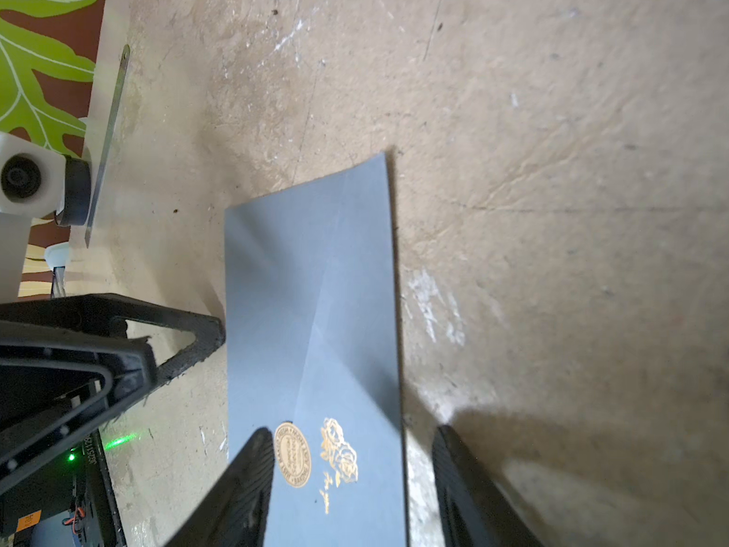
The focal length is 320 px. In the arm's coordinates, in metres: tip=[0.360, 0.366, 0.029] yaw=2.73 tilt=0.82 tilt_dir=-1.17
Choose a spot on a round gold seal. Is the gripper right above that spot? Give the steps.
Round gold seal: pixel (292, 450)
Going straight down, the gripper lands at: (387, 423)
Gap right in the picture ≈ -0.050 m
Gap up in the picture ≈ -0.023 m
Picture right, in the arm's axes = (cos(yaw), sin(yaw)) = (cos(2.73), sin(2.73)) = (-0.916, 0.400)
Picture up, in the arm's axes = (-sin(yaw), cos(yaw)) = (-0.400, -0.916)
Move = gap right × picture right + gap up × picture up = -0.050 × (-0.916, 0.400) + (-0.023) × (-0.400, -0.916) = (0.055, 0.001) m
New position = tip + move = (0.360, 0.366) + (0.055, 0.001) = (0.415, 0.367) m
Length of the move = √(0.055² + 0.001²) = 0.055 m
Lined up (within 0.02 m)? 0.055 ≥ 0.02, so no
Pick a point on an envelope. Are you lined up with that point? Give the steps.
Envelope: pixel (311, 314)
Going straight down, the gripper lands at: (387, 423)
Gap right in the picture ≈ -0.038 m
Gap up in the picture ≈ 0.034 m
Picture right, in the arm's axes = (cos(yaw), sin(yaw)) = (cos(2.73), sin(2.73)) = (-0.916, 0.400)
Picture up, in the arm's axes = (-sin(yaw), cos(yaw)) = (-0.400, -0.916)
Move = gap right × picture right + gap up × picture up = -0.038 × (-0.916, 0.400) + 0.034 × (-0.400, -0.916) = (0.021, -0.046) m
New position = tip + move = (0.360, 0.366) + (0.021, -0.046) = (0.381, 0.320) m
Length of the move = √(0.021² + (-0.046)²) = 0.051 m
Lined up (within 0.02 m)? 0.051 ≥ 0.02, so no
